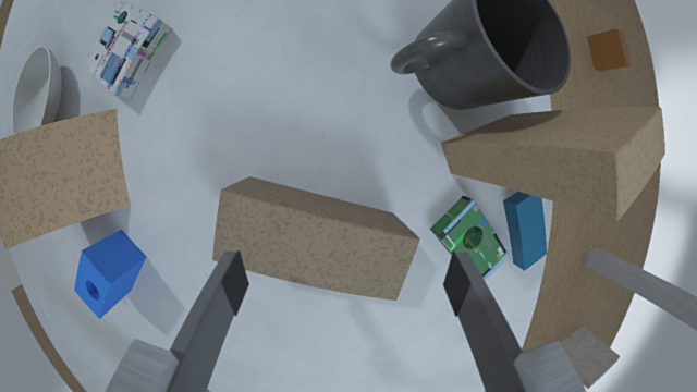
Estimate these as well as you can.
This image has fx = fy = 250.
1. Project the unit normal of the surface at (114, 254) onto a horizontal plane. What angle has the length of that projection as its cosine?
0°
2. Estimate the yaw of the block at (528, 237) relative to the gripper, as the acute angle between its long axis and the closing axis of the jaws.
66°
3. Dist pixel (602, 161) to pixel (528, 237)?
189mm
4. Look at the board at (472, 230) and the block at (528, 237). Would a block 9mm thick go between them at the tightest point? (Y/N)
Y
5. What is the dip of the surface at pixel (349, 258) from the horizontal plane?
0°
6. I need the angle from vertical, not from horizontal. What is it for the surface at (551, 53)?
0°
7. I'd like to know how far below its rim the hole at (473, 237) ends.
13mm
